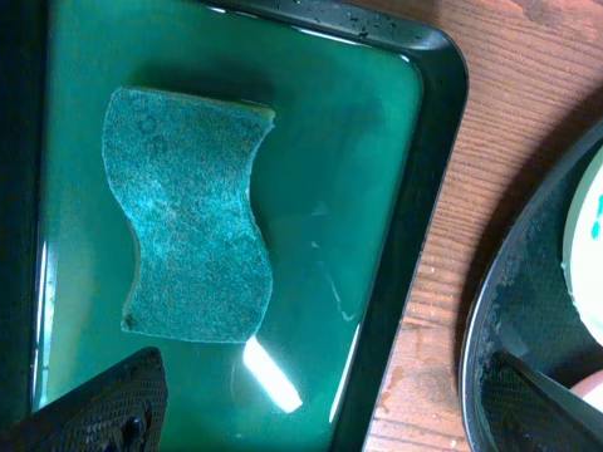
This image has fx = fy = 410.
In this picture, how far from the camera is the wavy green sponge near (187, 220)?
18.5 cm
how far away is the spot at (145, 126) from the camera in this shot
17.1 cm
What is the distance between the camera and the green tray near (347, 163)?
21.2 cm
